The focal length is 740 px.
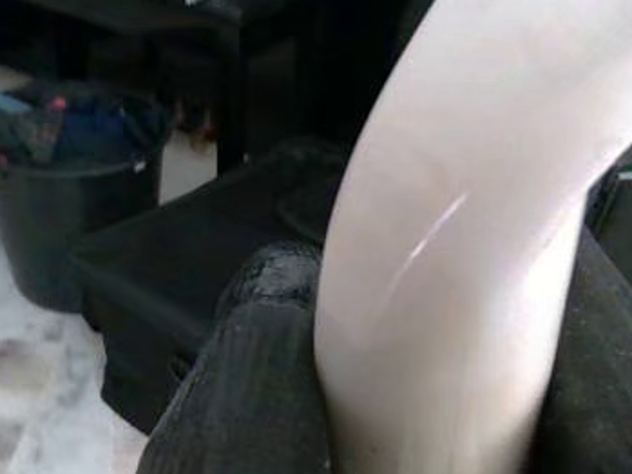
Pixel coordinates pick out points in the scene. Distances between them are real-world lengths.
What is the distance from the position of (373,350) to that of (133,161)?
92.9cm

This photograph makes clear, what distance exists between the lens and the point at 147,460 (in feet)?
0.204

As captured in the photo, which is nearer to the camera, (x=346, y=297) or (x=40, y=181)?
(x=346, y=297)

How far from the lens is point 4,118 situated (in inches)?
39.18

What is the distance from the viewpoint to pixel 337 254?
0.061 m

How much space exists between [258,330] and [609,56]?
0.140 feet

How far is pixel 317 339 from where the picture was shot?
64 mm

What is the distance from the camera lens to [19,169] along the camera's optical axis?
92.1 centimetres

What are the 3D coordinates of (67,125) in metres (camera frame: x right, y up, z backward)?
(-0.326, 0.147, -0.983)

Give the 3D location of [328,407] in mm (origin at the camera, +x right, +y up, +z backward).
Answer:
(1, -15, -64)

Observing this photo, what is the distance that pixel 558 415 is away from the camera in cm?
6.2

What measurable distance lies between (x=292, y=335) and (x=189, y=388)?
1.1 cm

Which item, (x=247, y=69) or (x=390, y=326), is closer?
(x=390, y=326)

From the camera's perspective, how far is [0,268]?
3.733ft

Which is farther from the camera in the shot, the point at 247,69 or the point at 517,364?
the point at 247,69

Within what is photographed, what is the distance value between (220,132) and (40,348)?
398 mm

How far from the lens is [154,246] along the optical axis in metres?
0.845

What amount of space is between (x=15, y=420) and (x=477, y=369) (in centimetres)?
96.3

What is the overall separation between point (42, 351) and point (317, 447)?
1029mm

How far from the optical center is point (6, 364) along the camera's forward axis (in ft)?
3.220

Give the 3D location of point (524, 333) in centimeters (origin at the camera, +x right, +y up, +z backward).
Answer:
(1.7, -0.8, -5.8)
